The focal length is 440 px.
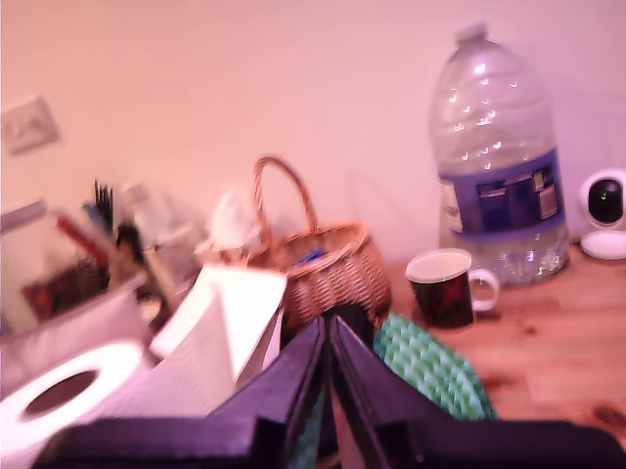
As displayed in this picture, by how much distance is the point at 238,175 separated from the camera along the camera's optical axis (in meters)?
0.82

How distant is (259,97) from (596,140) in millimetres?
511

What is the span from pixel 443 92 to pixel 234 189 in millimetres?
416

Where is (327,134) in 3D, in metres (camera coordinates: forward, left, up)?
(0.741, -0.013, 0.172)

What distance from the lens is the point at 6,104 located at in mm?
882

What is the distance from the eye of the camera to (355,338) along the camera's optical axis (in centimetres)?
11.4

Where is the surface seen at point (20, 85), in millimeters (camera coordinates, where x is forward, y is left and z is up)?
(856, 579, 293)

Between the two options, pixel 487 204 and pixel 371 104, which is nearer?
pixel 487 204

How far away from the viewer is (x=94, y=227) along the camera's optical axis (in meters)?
0.85

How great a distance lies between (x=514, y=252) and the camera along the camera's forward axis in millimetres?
595

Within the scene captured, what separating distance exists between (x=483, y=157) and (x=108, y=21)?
657 mm

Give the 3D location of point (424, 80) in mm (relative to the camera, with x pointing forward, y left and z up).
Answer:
(661, -155, 233)

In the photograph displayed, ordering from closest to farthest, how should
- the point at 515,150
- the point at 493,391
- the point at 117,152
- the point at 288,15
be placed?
the point at 493,391 < the point at 515,150 < the point at 288,15 < the point at 117,152

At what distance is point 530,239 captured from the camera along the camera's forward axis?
0.59 metres

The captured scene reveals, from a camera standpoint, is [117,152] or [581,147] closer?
[581,147]

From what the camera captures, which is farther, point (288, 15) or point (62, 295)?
point (62, 295)

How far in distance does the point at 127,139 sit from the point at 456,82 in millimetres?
607

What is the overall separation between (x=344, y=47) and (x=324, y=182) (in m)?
0.22

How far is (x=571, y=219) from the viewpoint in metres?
0.65

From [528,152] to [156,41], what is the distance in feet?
2.01

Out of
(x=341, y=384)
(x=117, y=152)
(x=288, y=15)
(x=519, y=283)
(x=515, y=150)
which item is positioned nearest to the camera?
(x=341, y=384)

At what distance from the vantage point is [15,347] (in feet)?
2.04

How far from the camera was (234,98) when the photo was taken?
2.481 feet
